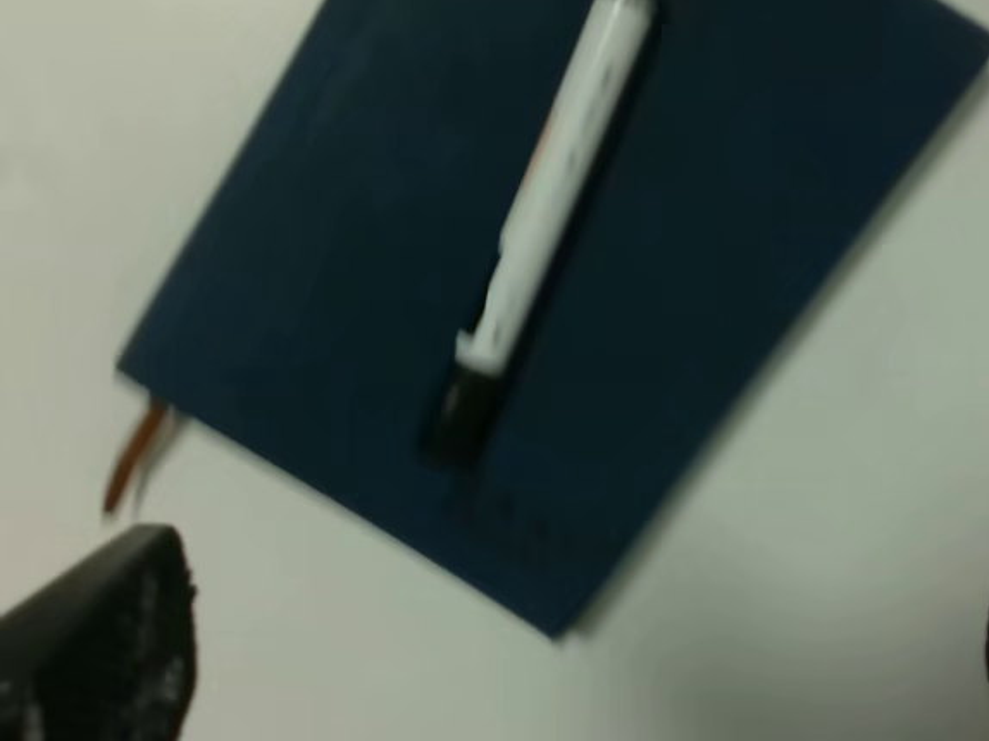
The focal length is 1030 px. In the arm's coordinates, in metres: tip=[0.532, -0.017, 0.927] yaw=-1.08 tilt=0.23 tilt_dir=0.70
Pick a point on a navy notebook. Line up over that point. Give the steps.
Navy notebook: pixel (300, 326)
Going straight down, the gripper lands at: (593, 346)
Offset right in the image ~ -0.081 m
Offset up in the image ~ 0.005 m
Image right, in the arm's axes = (cos(yaw), sin(yaw)) = (cos(-1.08), sin(-1.08)) = (0.471, -0.882)
Image up, in the arm's axes = (-sin(yaw), cos(yaw)) = (0.882, 0.471)
Move = offset right * image right + offset up * image up = -0.081 * (0.471, -0.882) + 0.005 * (0.882, 0.471) = (-0.034, 0.074) m
Goal = tip + move = (0.532, -0.017) + (-0.034, 0.074) = (0.498, 0.057) m
Distance to move = sqrt((-0.034)**2 + 0.074**2) = 0.081 m
Lined up before moving (within 0.02 m)? 0.081 >= 0.02, so no
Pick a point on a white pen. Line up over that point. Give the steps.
White pen: pixel (622, 12)
Going straight down, the gripper lands at: (593, 346)
Offset right in the image ~ 0.008 m
Offset up in the image ~ 0.087 m
Image right, in the arm's axes = (cos(yaw), sin(yaw)) = (cos(-1.08), sin(-1.08)) = (0.471, -0.882)
Image up, in the arm's axes = (-sin(yaw), cos(yaw)) = (0.882, 0.471)
Move = offset right * image right + offset up * image up = 0.008 * (0.471, -0.882) + 0.087 * (0.882, 0.471) = (0.081, 0.034) m
Goal = tip + move = (0.532, -0.017) + (0.081, 0.034) = (0.613, 0.017) m
Distance to move = sqrt(0.081**2 + 0.034**2) = 0.088 m
Lined up before moving (within 0.02 m)? 0.088 >= 0.02, so no
